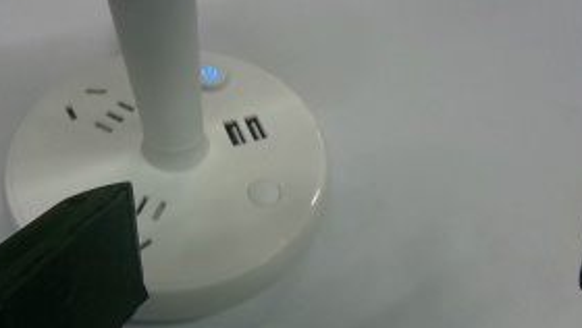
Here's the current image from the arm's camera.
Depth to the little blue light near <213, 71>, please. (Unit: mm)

Approximately 197 mm

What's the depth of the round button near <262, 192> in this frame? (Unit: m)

Approximately 0.165 m

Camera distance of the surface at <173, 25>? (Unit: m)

Approximately 0.122 m

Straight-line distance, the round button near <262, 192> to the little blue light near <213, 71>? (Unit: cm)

Approximately 6.4 cm

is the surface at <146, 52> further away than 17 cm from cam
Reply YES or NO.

NO

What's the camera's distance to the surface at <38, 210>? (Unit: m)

Approximately 0.151 m

